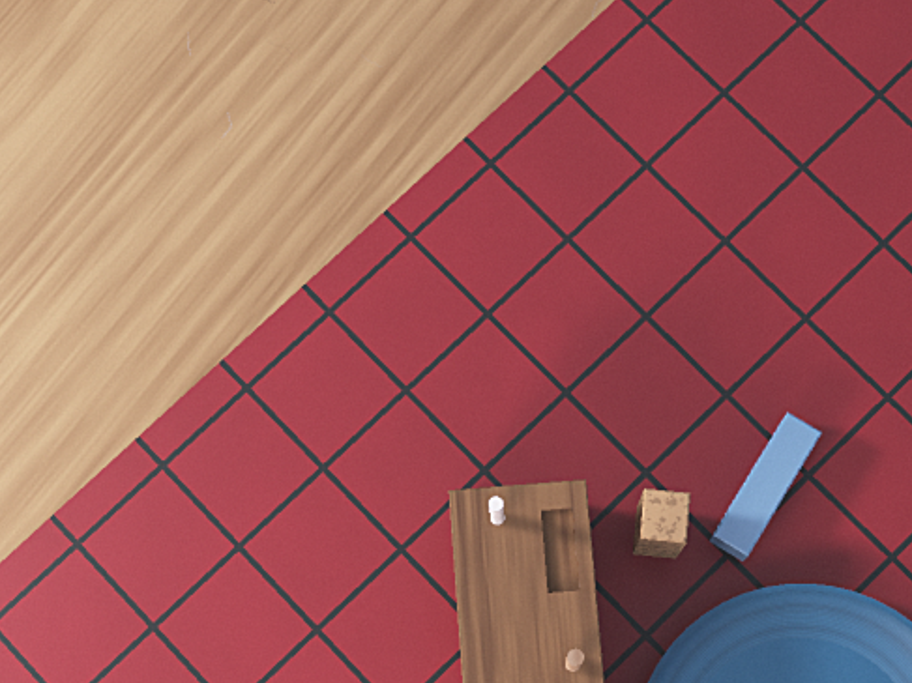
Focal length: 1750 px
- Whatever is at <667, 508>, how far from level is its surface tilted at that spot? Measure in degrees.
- 0°
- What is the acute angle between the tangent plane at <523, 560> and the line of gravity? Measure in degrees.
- 90°
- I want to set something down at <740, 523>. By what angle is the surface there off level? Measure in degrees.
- 0°
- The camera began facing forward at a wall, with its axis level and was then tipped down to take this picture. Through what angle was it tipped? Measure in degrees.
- 76°
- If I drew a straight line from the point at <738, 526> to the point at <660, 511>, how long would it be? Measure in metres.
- 0.05 m
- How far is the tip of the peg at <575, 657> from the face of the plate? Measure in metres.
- 0.04 m
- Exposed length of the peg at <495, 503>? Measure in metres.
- 0.04 m
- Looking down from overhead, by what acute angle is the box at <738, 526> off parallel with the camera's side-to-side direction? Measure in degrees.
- 58°
